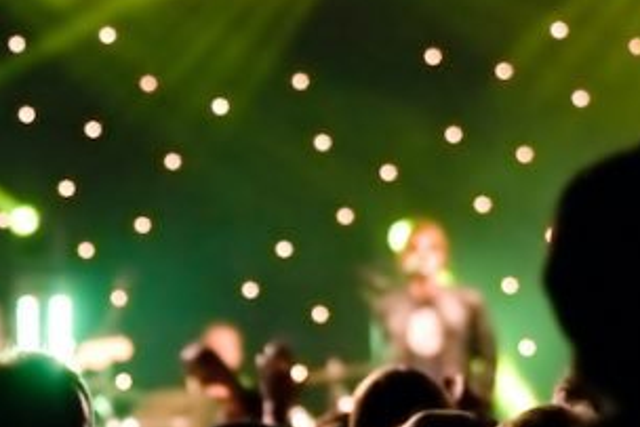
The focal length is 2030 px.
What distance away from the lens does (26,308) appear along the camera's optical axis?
14392 millimetres

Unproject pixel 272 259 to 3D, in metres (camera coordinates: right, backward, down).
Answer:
(-0.37, -15.88, 0.36)

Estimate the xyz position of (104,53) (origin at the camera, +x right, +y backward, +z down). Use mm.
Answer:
(-1660, -15578, -1234)

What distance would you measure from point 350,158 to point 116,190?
1850mm

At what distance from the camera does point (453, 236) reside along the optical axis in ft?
52.8

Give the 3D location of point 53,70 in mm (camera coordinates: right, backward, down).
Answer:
(-2051, -15565, -1107)

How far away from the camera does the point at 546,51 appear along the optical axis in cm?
1601

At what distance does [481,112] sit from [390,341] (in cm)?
367

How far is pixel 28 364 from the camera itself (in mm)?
3137

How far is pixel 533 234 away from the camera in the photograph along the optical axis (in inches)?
641

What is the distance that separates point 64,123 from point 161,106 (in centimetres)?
76

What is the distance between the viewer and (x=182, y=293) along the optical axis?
15.8m

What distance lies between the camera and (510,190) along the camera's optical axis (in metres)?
16.1

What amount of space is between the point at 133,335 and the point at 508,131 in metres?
3.34

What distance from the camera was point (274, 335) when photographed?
15.8 meters

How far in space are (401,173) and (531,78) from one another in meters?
1.25

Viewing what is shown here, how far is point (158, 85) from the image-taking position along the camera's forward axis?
51.3 ft

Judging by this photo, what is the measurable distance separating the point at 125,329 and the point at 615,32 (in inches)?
175
